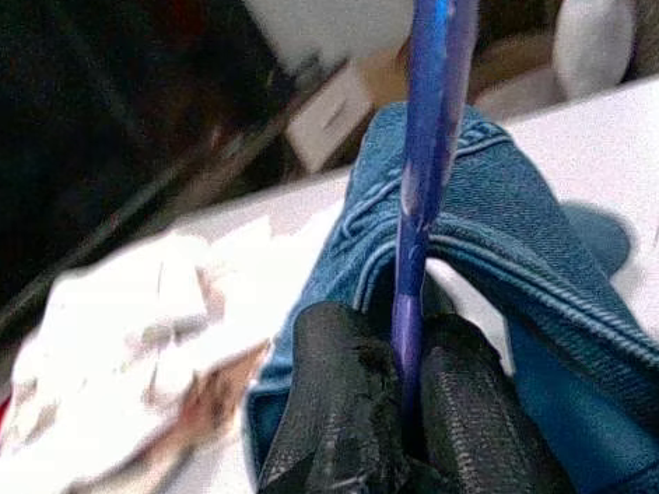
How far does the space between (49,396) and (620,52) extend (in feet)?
3.611

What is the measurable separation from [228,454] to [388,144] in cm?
35.6

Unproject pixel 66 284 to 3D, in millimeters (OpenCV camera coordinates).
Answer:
(-254, 37, 549)

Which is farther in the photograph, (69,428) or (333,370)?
(69,428)

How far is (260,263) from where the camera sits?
563 millimetres

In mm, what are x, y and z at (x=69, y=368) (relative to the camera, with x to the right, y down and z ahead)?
(-230, 108, 498)

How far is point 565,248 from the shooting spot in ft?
0.465

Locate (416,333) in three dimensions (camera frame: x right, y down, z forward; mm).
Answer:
(13, 13, 82)

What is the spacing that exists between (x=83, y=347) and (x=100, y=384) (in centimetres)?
4.7

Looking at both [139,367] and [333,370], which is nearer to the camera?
[333,370]

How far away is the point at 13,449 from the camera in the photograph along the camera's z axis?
0.487 metres

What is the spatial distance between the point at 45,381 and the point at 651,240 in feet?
1.664

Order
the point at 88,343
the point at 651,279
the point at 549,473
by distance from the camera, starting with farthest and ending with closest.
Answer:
the point at 88,343 → the point at 651,279 → the point at 549,473

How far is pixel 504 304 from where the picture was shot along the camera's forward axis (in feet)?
0.306

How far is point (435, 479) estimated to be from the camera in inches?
2.36

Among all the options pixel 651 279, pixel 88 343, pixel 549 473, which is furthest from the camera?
pixel 88 343

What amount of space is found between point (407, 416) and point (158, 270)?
460mm

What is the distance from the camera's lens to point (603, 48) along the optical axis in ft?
3.559

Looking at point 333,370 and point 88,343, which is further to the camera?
point 88,343

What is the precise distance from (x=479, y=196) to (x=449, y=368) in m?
0.072

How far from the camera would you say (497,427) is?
6.2 cm

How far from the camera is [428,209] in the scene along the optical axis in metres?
0.079

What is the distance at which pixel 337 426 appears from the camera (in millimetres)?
62
